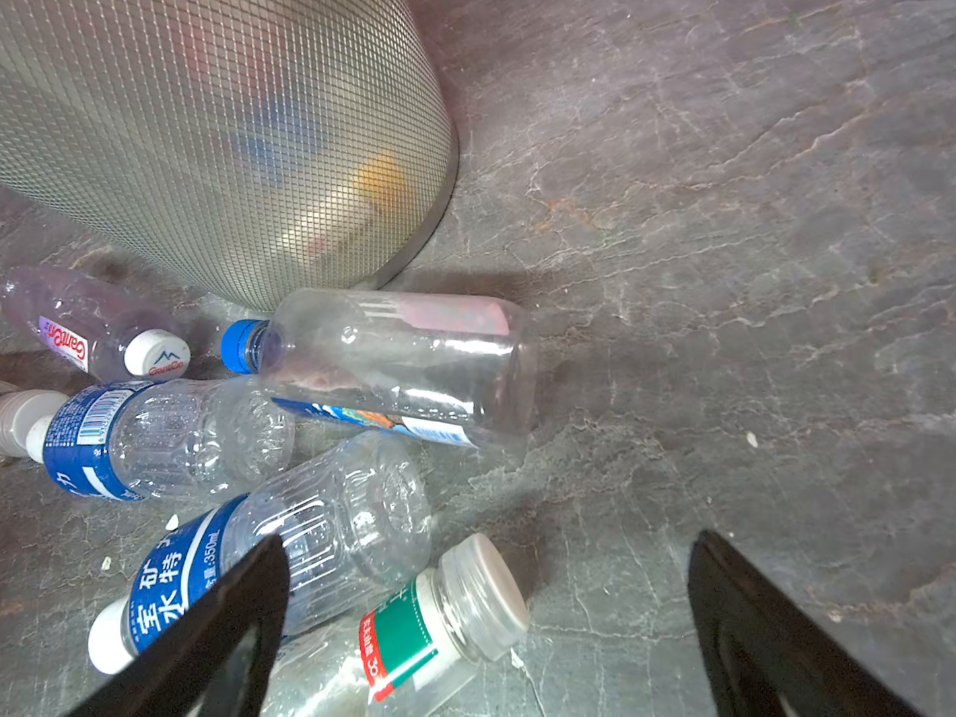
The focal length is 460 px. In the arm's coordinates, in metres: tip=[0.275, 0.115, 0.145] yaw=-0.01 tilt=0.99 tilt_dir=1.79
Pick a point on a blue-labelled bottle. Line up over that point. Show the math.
Blue-labelled bottle: at (420, 365)
Spot straight below the gripper: (572, 560)
Gap right in the picture ~ -0.051 m
Gap up in the picture ~ 0.071 m
Picture right, in the arm's axes = (cos(yaw), sin(yaw)) = (cos(-0.01), sin(-0.01)) = (1.000, -0.010)
Picture up, in the arm's axes = (-sin(yaw), cos(yaw)) = (0.010, 1.000)
Move = gap right * picture right + gap up * picture up = -0.051 * (1.000, -0.010) + 0.071 * (0.010, 1.000) = (-0.050, 0.072) m
Goal = tip + move = (0.275, 0.115) + (-0.050, 0.072) = (0.225, 0.187) m
Distance to move = sqrt((-0.050)**2 + 0.072**2) = 0.088 m
Lined up before moving (within 0.02 m)? 0.088 >= 0.02, so no
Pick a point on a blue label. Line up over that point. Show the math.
Blue label: at (75, 452)
Spot straight below the gripper: (572, 560)
Gap right in the picture ~ -0.247 m
Gap up in the picture ~ 0.048 m
Picture right, in the arm's axes = (cos(yaw), sin(yaw)) = (cos(-0.01), sin(-0.01)) = (1.000, -0.010)
Picture up, in the arm's axes = (-sin(yaw), cos(yaw)) = (0.010, 1.000)
Move = gap right * picture right + gap up * picture up = -0.247 * (1.000, -0.010) + 0.048 * (0.010, 1.000) = (-0.247, 0.050) m
Goal = tip + move = (0.275, 0.115) + (-0.247, 0.050) = (0.028, 0.165) m
Distance to move = sqrt((-0.247)**2 + 0.050**2) = 0.252 m
Lined up before moving (within 0.02 m)? 0.252 >= 0.02, so no
